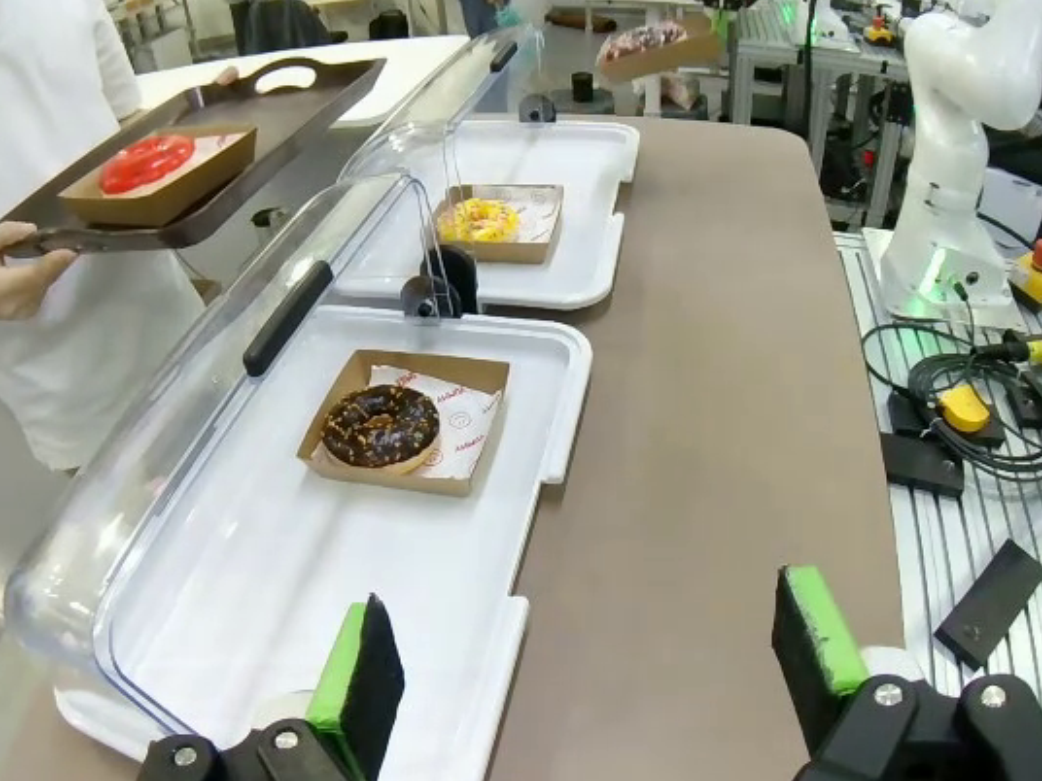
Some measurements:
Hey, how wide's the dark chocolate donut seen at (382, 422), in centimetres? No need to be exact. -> Maybe 9 centimetres.
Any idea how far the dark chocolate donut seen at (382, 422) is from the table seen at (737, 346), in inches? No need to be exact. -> Straight line: 13 inches.
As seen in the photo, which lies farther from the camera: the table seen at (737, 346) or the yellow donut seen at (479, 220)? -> The yellow donut is further.
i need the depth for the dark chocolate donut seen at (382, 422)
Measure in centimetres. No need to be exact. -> About 54 centimetres.
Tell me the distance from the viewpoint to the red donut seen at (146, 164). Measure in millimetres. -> That's 485 millimetres.
